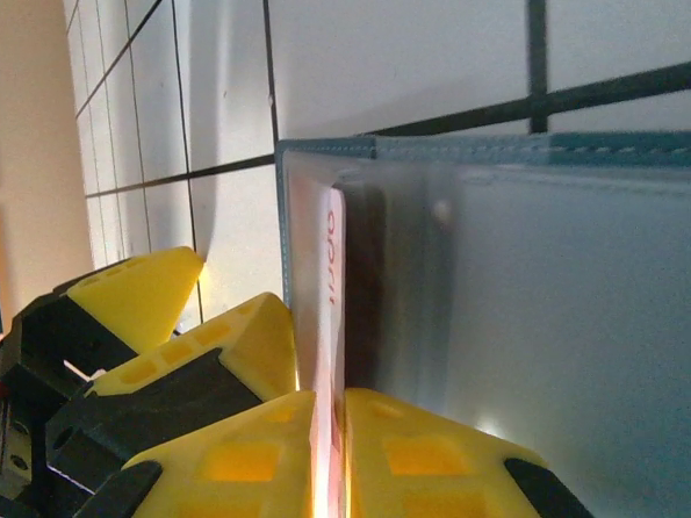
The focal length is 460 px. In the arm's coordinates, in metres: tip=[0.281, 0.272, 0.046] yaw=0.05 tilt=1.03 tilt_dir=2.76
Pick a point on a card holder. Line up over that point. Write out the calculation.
Card holder: pixel (505, 309)
Going straight down, the gripper lands at: (435, 378)
Error right in the picture ~ 0.020 m
Error up in the picture ~ 0.021 m
Picture right, in the arm's axes = (cos(yaw), sin(yaw)) = (cos(0.05), sin(0.05)) = (0.999, 0.050)
Picture up, in the arm's axes = (-sin(yaw), cos(yaw)) = (-0.050, 0.999)
Move = error right * picture right + error up * picture up = 0.020 * (0.999, 0.050) + 0.021 * (-0.050, 0.999) = (0.019, 0.022) m
Goal = tip + move = (0.281, 0.272) + (0.019, 0.022) = (0.300, 0.294) m
Distance to move = sqrt(0.019**2 + 0.022**2) = 0.029 m
Lined up before moving (within 0.02 m)? 0.029 >= 0.02, so no
